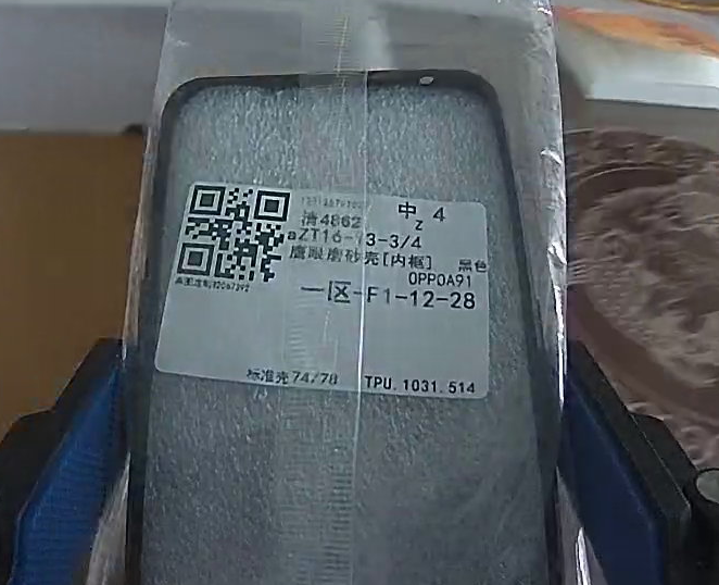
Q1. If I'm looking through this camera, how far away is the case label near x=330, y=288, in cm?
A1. roughly 12 cm

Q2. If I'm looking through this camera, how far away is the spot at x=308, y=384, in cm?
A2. roughly 12 cm

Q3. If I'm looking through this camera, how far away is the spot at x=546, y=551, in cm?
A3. roughly 11 cm

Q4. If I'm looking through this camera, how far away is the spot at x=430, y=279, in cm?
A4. roughly 12 cm

